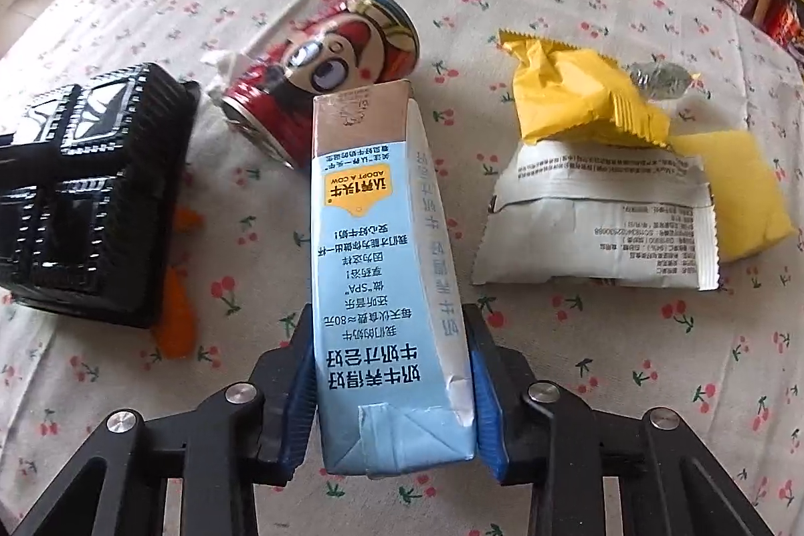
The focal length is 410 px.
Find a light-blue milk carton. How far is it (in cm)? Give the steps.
Location: (377, 263)
Opposite edges: (312, 286), (455, 272)
Span in the image = sqrt((455 - 312)^2 + (286 - 272)^2) = 144 px
Physical span: about 3.7 cm
Distance = focal length * physical span / span in the image = 410 * 3.7 / 144 = 10.5 cm
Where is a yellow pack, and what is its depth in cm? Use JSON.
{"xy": [738, 196], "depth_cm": 13.9}
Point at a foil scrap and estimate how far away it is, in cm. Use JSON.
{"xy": [661, 79], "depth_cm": 17.9}
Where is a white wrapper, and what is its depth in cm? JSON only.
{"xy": [598, 229], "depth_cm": 13.8}
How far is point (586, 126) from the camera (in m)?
0.12
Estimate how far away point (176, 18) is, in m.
0.25
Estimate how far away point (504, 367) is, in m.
0.09
